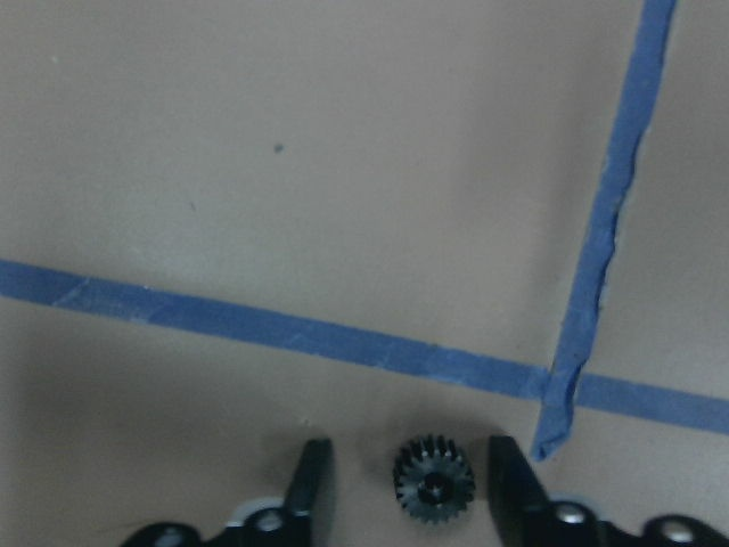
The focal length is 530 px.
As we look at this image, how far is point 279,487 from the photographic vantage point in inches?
6.00

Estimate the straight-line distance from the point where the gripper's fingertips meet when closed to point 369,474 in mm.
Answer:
14

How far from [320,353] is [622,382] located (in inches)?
3.44

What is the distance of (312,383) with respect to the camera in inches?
5.88

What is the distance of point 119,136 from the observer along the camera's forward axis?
0.463ft

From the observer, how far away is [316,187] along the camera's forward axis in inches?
5.66

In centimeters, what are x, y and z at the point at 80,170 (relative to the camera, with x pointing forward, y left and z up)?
(14.2, 7.8, 2.8)

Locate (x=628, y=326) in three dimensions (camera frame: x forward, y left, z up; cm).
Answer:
(15.0, -7.4, -1.5)

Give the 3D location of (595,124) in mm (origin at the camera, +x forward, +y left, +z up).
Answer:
(144, -62, 40)

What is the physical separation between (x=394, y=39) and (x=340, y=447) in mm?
114

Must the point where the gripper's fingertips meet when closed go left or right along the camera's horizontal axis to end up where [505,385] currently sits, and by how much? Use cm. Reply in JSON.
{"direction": "right", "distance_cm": 2.7}

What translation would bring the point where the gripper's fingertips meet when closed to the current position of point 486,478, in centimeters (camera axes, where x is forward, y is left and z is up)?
(-0.7, -2.2, -0.1)

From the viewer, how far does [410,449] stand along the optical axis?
149 mm

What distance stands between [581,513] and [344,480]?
6.8cm

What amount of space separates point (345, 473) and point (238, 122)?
10.3cm

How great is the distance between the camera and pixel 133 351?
0.147 metres

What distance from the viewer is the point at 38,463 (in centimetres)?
15.0

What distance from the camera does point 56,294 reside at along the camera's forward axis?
145 mm

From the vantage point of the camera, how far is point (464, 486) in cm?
14.6

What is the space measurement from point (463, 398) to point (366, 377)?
2.8 centimetres

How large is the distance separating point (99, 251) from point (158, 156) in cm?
3.1
